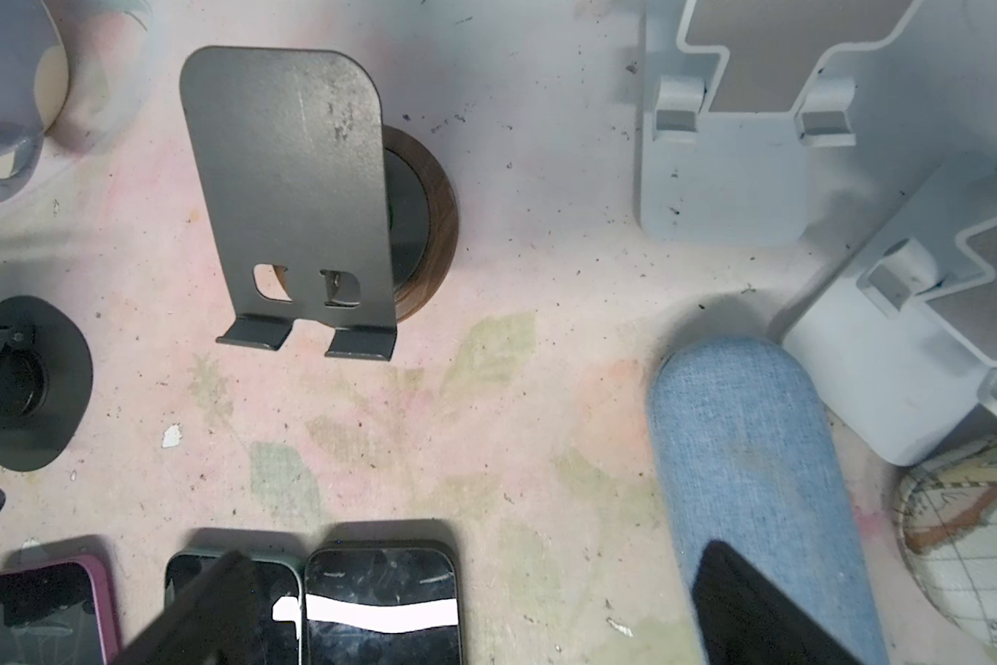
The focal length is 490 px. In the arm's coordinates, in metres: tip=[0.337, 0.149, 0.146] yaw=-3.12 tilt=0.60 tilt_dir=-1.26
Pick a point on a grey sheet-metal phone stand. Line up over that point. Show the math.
Grey sheet-metal phone stand: at (283, 112)
Where the gripper would land: (517, 439)
Offset right in the image ≈ -0.064 m
Offset up in the image ≈ 0.107 m
Image right, in the arm's axes = (cos(yaw), sin(yaw)) = (cos(-3.12), sin(-3.12)) = (-1.000, -0.022)
Image up, in the arm's axes = (-sin(yaw), cos(yaw)) = (0.022, -1.000)
Move = offset right · image right + offset up · image up = -0.064 · (-1.000, -0.022) + 0.107 · (0.022, -1.000) = (0.066, -0.106) m
Goal = tip + move = (0.337, 0.149) + (0.066, -0.106) = (0.403, 0.043) m
Distance to move = √(0.066² + (-0.106)²) = 0.125 m
Lined up before the move (within 0.02 m)? 0.125 ≥ 0.02, so no
